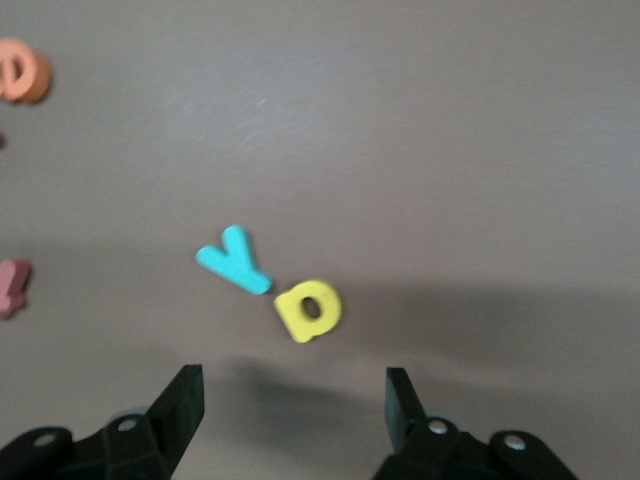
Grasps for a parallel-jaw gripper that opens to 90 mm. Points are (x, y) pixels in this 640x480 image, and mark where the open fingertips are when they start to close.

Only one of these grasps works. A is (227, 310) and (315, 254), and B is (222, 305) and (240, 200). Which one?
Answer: B

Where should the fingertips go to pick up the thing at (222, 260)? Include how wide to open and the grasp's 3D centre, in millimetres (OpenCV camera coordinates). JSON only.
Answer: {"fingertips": [[222, 297], [256, 209]], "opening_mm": 44, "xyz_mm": [-38, 6, 178]}

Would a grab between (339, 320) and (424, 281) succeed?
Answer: No

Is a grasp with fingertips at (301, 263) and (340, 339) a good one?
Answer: Yes

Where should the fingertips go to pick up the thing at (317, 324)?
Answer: [[266, 329], [358, 282]]

